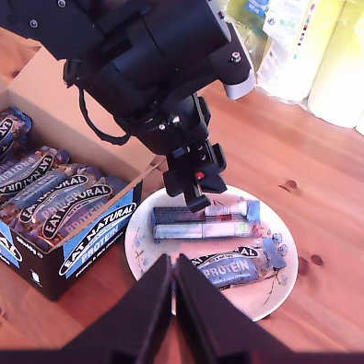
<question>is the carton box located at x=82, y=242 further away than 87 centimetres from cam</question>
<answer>No</answer>
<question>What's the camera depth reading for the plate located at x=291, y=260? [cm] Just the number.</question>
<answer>47.3</answer>
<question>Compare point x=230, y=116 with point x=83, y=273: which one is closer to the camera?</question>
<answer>point x=83, y=273</answer>
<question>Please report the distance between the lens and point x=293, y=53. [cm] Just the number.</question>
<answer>68.4</answer>
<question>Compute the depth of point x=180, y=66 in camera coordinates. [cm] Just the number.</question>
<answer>28.9</answer>
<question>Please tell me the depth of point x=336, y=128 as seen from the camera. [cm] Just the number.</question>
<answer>72.5</answer>
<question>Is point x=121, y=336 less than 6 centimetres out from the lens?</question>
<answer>No</answer>
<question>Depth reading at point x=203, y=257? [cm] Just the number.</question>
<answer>46.7</answer>
